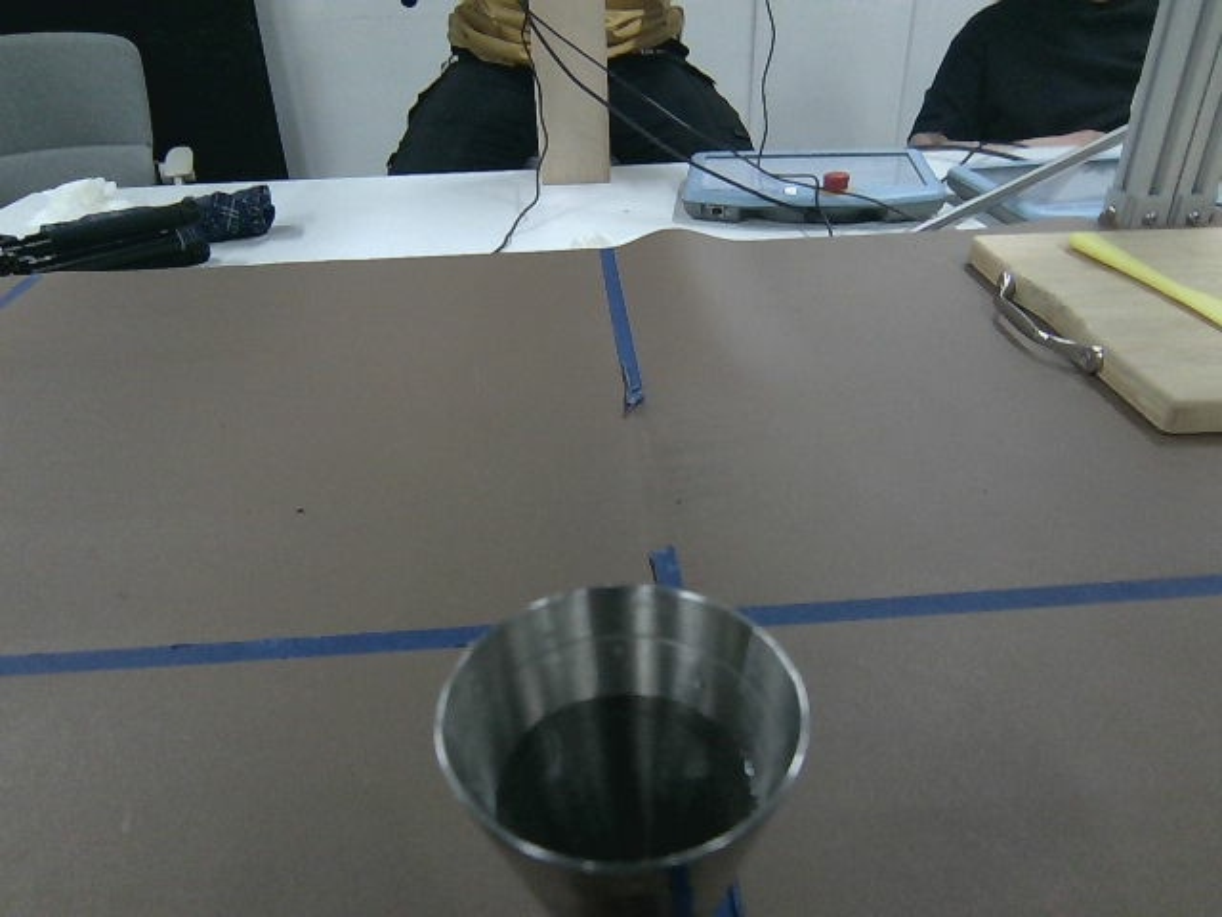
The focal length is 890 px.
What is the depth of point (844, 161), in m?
1.12
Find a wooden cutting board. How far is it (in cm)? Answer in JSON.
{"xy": [1159, 348], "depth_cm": 42.6}
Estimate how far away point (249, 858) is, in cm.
23.0
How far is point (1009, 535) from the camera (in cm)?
33.6
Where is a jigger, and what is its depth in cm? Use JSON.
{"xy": [621, 734], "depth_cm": 14.5}
